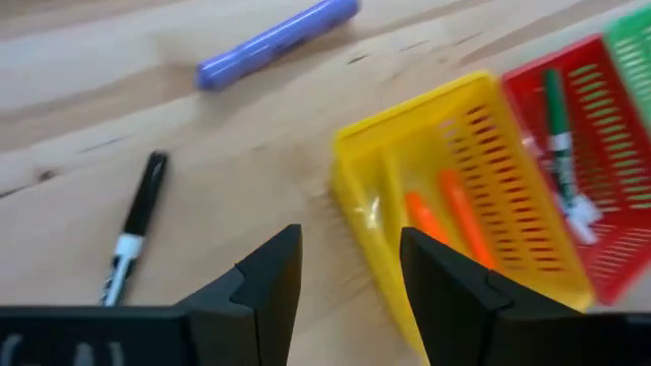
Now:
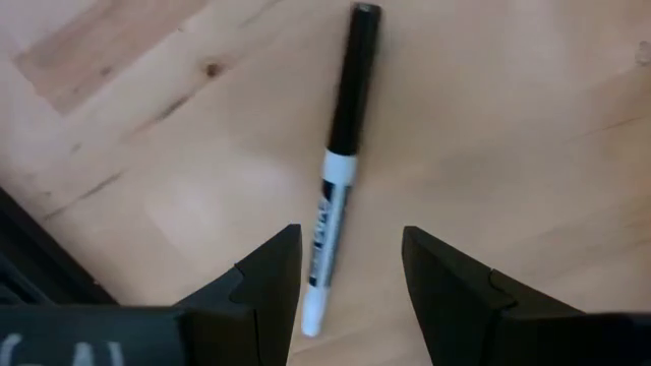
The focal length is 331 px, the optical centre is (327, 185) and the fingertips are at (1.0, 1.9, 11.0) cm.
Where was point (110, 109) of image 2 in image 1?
out of view
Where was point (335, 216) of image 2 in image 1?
[118, 282]
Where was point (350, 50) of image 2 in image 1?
[145, 175]
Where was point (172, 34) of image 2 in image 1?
[21, 149]
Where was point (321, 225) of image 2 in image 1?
[105, 290]
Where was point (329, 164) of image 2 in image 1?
[118, 243]
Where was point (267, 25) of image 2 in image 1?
[95, 156]
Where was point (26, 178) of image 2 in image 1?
out of view
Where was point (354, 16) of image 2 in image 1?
[150, 160]
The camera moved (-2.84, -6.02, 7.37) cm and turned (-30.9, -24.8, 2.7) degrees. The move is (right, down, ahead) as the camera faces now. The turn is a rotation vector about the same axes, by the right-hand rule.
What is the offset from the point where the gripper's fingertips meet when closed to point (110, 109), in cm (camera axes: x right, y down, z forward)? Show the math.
Match in image 1: out of view, so can't triangulate
Depth ≈ 12.5 cm
Right of the camera = (x - centre x) * depth / focal length = (110 - 327) * 12.5 / 331 = -8.2 cm
Down from the camera = (y - centre y) * depth / focal length = (109 - 185) * 12.5 / 331 = -2.9 cm
From the fingertips = (right, down, depth) - fingertips = (-8.2, -2.9, 12.5) - (1.0, 1.9, 11.0) = (-9.2, -4.8, 1.5) cm
Between the fingers? no
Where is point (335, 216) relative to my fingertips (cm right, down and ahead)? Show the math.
Match in image 1: (118, 282)
Lens distortion: small
Corrected for the turn = (118, 282) rotated by (30.9, 24.8, -2.7) degrees = (287, 101)
Parallax in y = 101 - 216 = -115 px
Pixels from centre = 101 - 185 = -84 px
Depth = (focal length * move down - pixels from centre * move ahead) / parallax = (331 * (-6.02) - (-84) * 7.37) / (-115) = (-1992.62 - (-619.08)) / (-115) = -1373.54 / (-115) = 11.9 cm
Right of the camera = (x - centre x) * depth / focal length = (335 - 327) * 11.9 / 331 = 0.3 cm
Down from the camera = (y - centre y) * depth / focal length = (216 - 185) * 11.9 / 331 = 1.1 cm
From the fingertips = (right, down, depth) - fingertips = (0.3, 1.1, 11.9) - (1.0, 1.9, 11.0) = (-0.7, -0.8, 0.9) cm
Between the fingers? maybe
